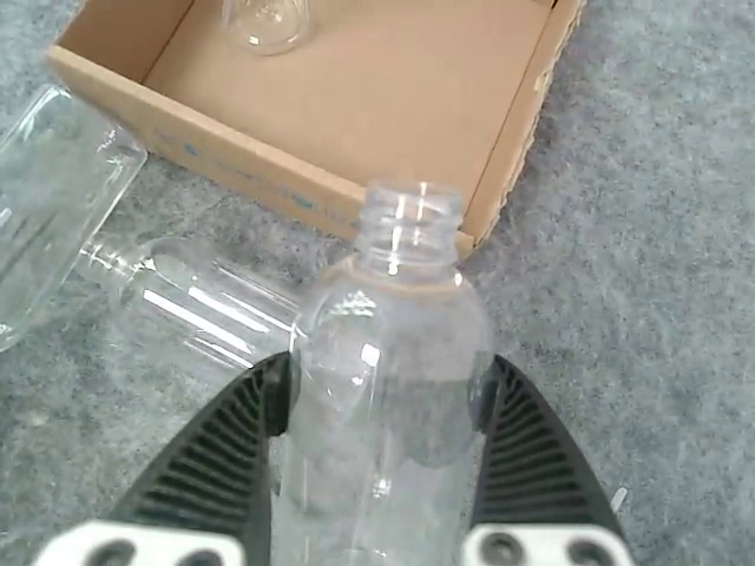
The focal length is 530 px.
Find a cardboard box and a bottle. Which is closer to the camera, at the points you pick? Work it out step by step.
Cardboard box: at (405, 89), depth ≈ 25.5 cm
Bottle: at (392, 350), depth ≈ 12.5 cm
Compare the depths: 12.5 < 25.5
Closer: bottle
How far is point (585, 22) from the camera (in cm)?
29.3
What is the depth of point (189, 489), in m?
0.087
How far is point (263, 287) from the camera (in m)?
0.231
